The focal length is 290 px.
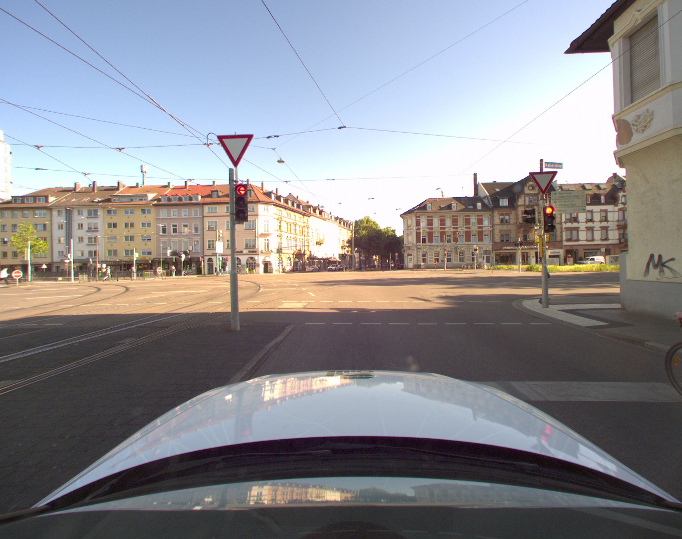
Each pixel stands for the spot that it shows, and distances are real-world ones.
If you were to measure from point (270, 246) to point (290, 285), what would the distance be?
140 feet

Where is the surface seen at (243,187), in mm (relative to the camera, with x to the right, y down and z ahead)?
(-2156, -1797, 6360)

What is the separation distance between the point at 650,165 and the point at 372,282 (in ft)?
48.8

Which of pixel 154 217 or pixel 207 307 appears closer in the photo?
pixel 207 307

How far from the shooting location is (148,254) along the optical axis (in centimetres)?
5960

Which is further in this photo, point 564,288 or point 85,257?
point 85,257

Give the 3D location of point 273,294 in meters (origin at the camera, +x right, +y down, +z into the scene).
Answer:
(-3.13, 1.13, 13.53)

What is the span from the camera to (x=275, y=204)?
195 ft

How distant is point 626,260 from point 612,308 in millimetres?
1359

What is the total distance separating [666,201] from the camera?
6.42 metres

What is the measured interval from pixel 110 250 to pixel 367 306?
6906 centimetres

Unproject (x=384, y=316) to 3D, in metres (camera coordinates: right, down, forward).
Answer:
(1.22, 1.27, 8.01)

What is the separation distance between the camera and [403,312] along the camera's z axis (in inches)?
339

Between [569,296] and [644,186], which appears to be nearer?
[644,186]

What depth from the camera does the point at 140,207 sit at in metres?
58.8

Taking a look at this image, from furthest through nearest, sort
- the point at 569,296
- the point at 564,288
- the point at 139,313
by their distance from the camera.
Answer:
1. the point at 564,288
2. the point at 569,296
3. the point at 139,313

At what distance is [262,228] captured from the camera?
58209 millimetres

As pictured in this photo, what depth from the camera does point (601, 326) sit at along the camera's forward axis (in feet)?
20.8

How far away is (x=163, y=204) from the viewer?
58263 mm

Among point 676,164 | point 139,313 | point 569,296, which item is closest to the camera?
point 676,164

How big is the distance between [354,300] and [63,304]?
11585 millimetres

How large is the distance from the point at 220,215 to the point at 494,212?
54798 millimetres

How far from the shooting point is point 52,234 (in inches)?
2344
